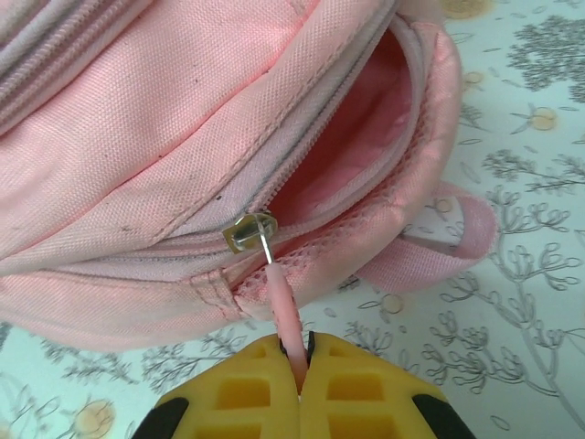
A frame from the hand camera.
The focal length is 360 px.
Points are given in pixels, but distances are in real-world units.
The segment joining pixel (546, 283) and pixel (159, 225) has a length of 15.7 centimeters.
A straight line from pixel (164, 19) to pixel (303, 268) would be 8.2 centimeters long.
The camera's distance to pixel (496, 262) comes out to 15.8 centimeters.
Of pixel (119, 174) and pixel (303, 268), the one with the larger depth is pixel (303, 268).
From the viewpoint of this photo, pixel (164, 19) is 8.1 centimeters away.
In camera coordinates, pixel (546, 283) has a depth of 15.1 centimeters.
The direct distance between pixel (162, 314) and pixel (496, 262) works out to 14.0 centimeters.
